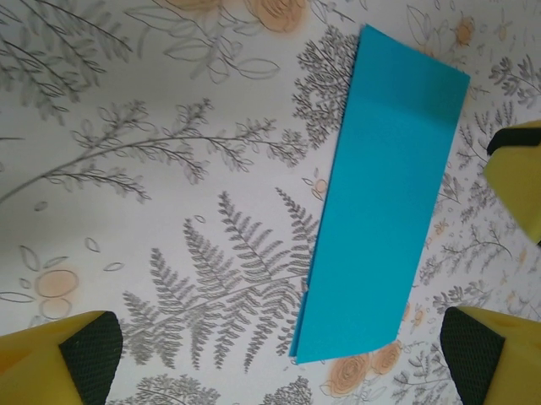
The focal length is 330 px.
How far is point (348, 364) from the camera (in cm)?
22.8
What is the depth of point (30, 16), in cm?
10.0
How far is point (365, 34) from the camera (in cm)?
16.9
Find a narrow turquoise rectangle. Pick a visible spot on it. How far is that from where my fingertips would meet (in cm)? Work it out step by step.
Where the fingertips would meet: pixel (279, 323), depth ≈ 9.4 cm
Narrow turquoise rectangle: pixel (385, 203), depth ≈ 20.5 cm
Forward = object depth - fingertip depth = 20.5 - 9.4 = 11.1 cm
Right of the fingertips ≈ 6.8 cm
Down from the fingertips ≈ -3.4 cm
Total distance = √(forward² + right² + down²) = √(11.1² + 6.8² + (-3.4)²) = 13.5 cm
